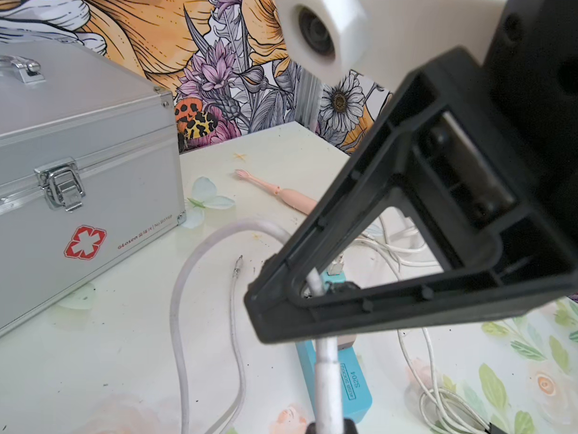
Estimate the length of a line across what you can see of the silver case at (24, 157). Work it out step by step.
Physical span: about 24.8 cm
Endpoints: (12, 42), (42, 310)
Apparent span = sqrt((42 - 12)^2 + (310 - 42)^2) = 270 px
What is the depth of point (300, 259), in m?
0.097
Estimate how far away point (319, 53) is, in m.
0.138
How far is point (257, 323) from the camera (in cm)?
9.5
